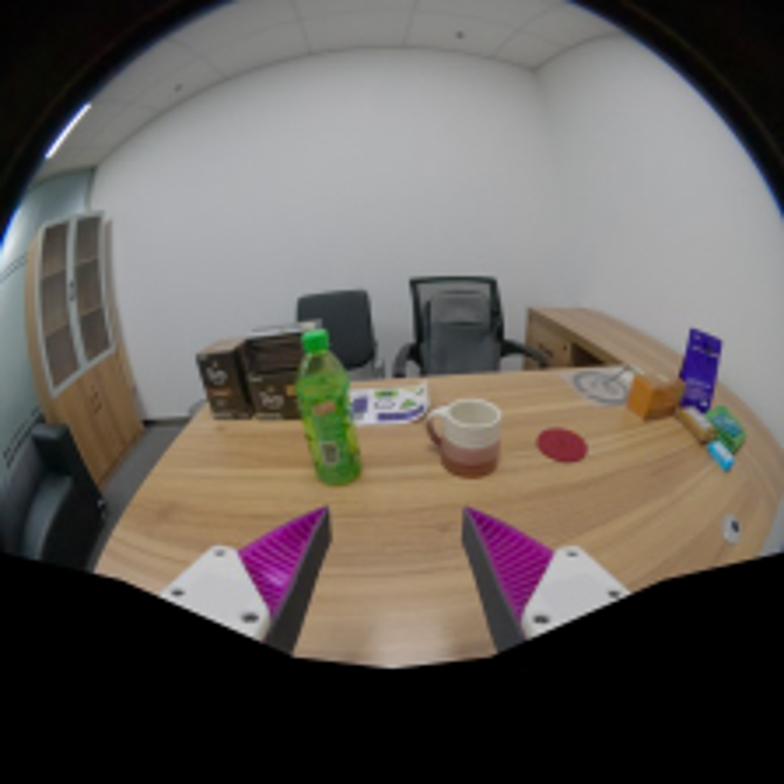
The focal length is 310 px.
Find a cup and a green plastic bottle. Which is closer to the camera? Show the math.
Cup: at (470, 446), depth ≈ 37.2 cm
Green plastic bottle: at (323, 383), depth ≈ 33.6 cm
Comparison: 33.6 < 37.2
Closer to the camera: green plastic bottle
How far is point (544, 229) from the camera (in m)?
1.556
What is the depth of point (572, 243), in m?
1.469
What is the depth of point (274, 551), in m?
0.100
